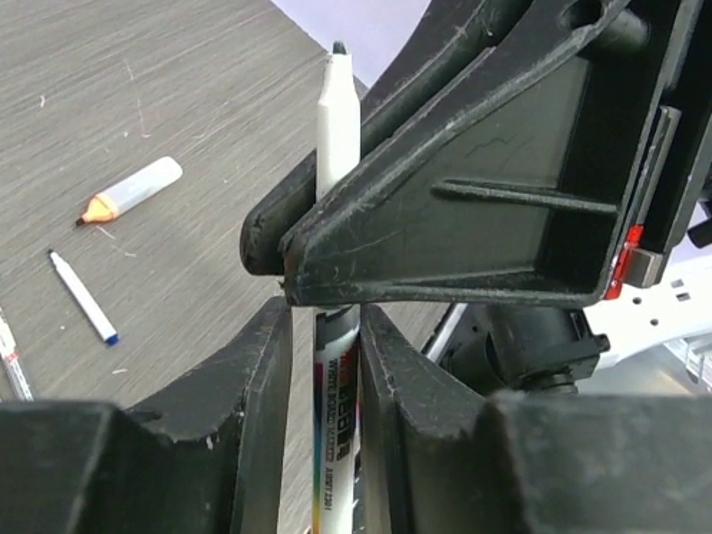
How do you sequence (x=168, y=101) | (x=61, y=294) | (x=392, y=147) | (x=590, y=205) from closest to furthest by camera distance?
(x=392, y=147) → (x=590, y=205) → (x=61, y=294) → (x=168, y=101)

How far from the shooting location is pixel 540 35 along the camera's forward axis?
116 mm

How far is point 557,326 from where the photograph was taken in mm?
415

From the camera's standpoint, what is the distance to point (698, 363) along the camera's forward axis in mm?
729

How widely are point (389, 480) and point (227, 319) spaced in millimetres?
386

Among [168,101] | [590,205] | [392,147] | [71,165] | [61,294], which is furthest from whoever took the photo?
[168,101]

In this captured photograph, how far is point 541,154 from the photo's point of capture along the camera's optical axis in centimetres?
13.1

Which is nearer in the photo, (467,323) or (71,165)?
(71,165)

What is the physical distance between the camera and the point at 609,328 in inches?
16.11

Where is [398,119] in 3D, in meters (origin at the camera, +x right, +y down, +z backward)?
(0.009, -0.032, -0.122)

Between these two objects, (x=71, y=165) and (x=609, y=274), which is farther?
(x=71, y=165)

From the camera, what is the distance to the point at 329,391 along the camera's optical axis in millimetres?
125

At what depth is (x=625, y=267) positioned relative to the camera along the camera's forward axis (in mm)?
144

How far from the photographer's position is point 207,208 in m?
0.493

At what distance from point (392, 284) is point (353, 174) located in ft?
0.079

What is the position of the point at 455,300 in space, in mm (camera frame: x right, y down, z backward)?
(21, 7, -123)

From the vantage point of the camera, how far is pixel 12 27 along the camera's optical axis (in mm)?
482

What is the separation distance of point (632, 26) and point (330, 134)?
2.80 inches

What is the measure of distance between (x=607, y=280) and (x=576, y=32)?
60 mm

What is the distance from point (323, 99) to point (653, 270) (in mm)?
94

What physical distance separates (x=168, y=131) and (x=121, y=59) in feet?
0.300

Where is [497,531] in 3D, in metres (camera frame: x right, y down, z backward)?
(0.011, 0.020, -0.044)

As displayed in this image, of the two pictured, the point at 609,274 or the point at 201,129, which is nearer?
the point at 609,274
